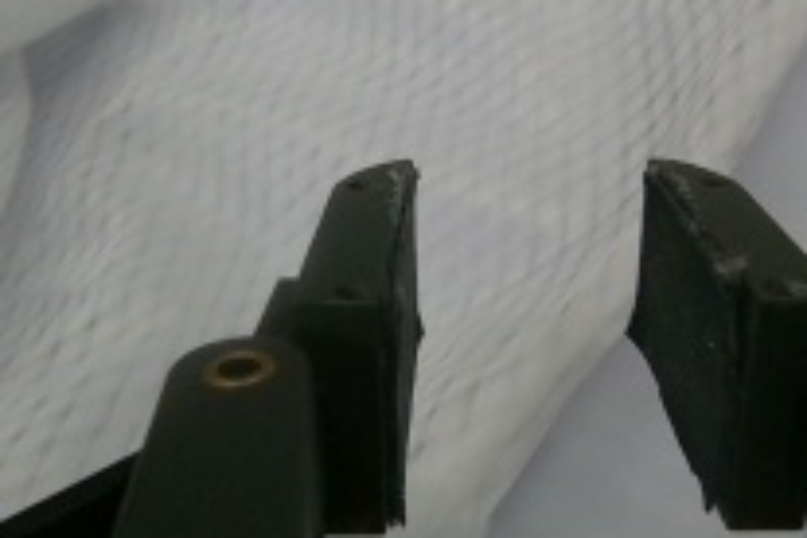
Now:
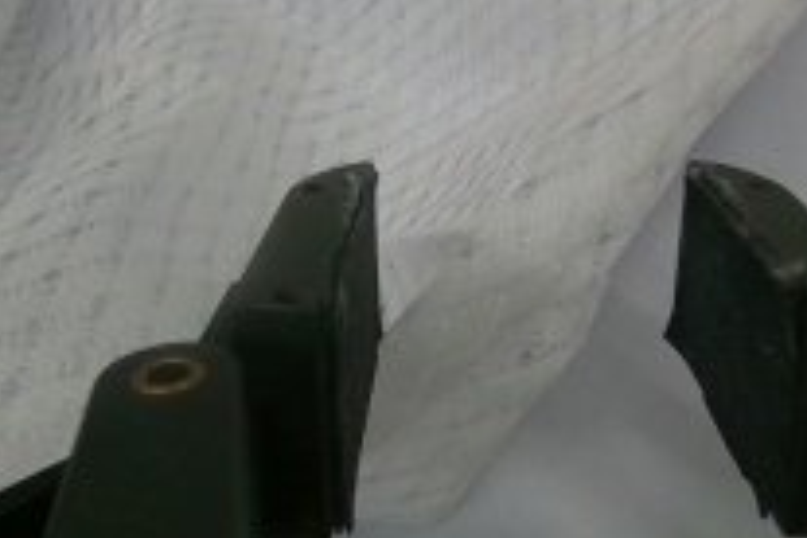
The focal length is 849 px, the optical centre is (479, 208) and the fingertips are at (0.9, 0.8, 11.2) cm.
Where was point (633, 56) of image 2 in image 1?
[569, 265]
